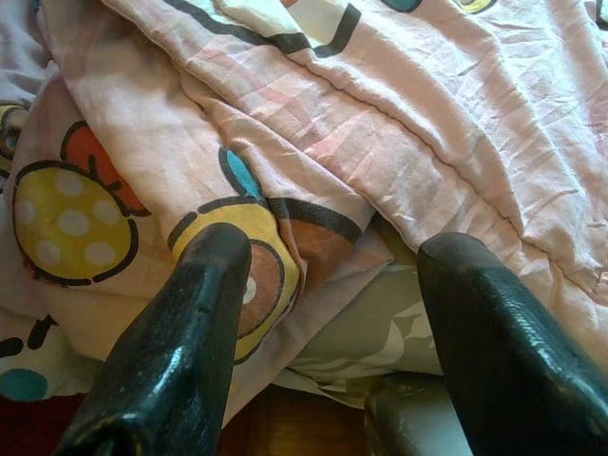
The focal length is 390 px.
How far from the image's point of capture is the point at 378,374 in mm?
298

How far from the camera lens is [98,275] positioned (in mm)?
201

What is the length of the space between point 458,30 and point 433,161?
0.132 metres

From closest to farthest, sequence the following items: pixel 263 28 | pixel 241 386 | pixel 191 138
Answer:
pixel 191 138 < pixel 263 28 < pixel 241 386

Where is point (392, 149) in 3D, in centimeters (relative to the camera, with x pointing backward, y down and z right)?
(-21.1, -4.4, 4.8)

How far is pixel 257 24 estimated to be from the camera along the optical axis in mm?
210

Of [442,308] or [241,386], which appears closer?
[442,308]

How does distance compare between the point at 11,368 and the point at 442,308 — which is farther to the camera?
the point at 11,368

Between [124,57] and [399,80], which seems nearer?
[124,57]

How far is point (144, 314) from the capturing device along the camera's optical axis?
6.5 cm

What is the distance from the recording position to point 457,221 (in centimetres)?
22.5

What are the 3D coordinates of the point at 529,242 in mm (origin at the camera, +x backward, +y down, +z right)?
(-230, 8, 136)

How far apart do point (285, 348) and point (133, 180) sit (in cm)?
13.8

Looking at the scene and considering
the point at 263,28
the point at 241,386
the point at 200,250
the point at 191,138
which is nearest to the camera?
the point at 200,250

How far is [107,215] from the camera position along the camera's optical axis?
198mm

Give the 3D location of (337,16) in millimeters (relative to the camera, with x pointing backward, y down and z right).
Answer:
(-237, -134, 20)

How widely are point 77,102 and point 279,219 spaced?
0.113m

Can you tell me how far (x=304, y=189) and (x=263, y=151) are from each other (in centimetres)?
2.8

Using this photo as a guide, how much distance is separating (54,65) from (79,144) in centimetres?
5.8

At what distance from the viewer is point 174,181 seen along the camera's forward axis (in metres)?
0.174

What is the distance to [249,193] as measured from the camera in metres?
0.181

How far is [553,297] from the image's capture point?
22.8 centimetres

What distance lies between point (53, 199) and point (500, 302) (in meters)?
0.214
